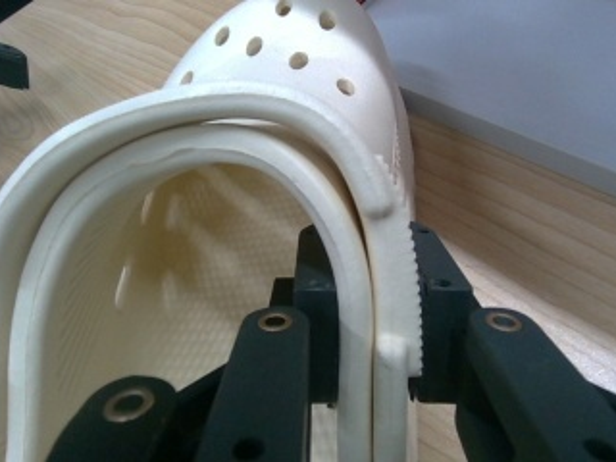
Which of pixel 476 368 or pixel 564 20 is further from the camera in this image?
pixel 564 20

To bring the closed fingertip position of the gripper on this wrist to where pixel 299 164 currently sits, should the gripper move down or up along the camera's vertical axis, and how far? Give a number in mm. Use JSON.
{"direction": "up", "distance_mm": 19}

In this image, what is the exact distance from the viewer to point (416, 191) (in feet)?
0.568

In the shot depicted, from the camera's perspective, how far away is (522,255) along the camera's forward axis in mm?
147

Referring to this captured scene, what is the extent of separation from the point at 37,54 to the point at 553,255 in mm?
378

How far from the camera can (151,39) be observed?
0.295m

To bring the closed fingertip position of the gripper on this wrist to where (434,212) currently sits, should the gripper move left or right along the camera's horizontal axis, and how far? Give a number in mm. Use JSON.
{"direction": "right", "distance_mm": 36}

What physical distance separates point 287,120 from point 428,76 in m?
0.144

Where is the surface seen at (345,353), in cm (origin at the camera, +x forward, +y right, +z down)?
(7.6, 0.7, 2.2)

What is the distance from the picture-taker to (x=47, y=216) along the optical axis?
8.5 centimetres

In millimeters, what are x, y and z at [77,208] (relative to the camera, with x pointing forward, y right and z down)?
(86, -46, -4)

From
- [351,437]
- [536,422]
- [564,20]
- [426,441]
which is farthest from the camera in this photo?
[564,20]

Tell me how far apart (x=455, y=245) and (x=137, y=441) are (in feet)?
0.432

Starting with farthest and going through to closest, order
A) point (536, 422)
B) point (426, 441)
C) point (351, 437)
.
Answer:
point (426, 441), point (351, 437), point (536, 422)

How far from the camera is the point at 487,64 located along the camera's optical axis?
0.616 feet

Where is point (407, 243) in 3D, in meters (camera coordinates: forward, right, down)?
(0.075, 0.018, 0.002)

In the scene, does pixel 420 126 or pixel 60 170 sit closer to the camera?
pixel 60 170

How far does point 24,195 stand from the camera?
0.263ft

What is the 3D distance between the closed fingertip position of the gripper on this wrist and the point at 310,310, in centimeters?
3.8

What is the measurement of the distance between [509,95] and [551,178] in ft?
0.138

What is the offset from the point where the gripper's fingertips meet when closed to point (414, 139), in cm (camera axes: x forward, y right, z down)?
(7.6, 3.4, -4.8)

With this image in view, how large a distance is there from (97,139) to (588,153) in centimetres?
16.1

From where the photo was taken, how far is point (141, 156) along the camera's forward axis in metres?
0.083

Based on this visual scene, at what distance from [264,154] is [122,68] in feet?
0.843

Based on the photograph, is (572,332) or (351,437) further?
(572,332)

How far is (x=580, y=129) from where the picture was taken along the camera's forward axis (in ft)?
0.514

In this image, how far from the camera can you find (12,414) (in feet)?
0.288
